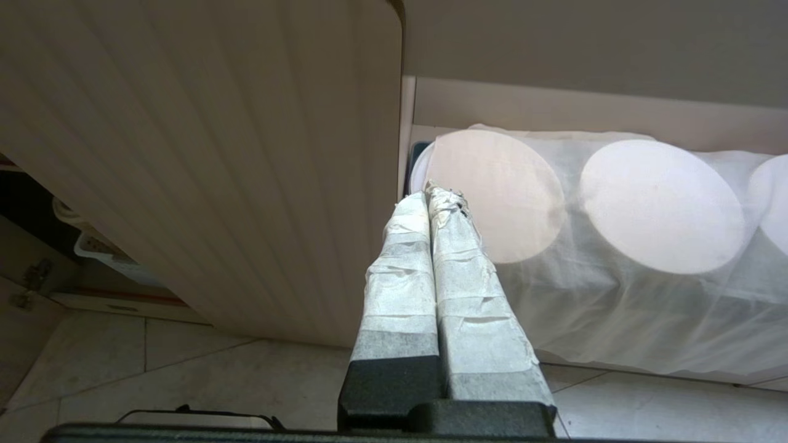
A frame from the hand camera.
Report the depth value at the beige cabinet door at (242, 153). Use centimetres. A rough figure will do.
Roughly 33 cm.

